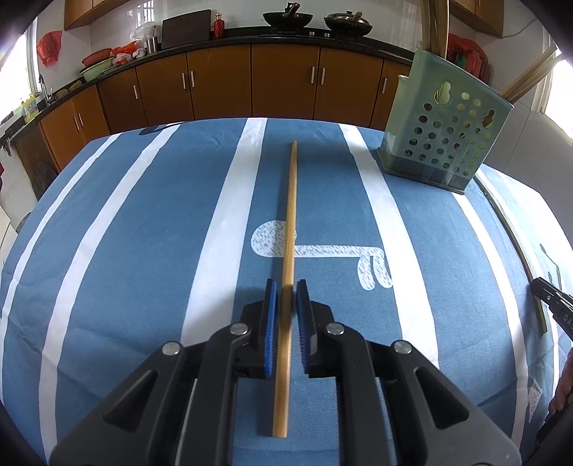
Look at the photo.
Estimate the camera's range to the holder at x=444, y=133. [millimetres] 161 millimeters.
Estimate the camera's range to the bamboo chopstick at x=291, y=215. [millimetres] 160 millimeters.
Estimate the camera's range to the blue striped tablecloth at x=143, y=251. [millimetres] 137 millimeters.
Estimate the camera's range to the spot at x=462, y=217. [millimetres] 183 millimeters.
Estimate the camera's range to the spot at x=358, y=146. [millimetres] 246 millimeters.
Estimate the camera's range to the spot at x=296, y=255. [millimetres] 144 millimeters.
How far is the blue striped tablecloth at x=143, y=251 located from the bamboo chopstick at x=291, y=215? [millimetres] 114 millimeters
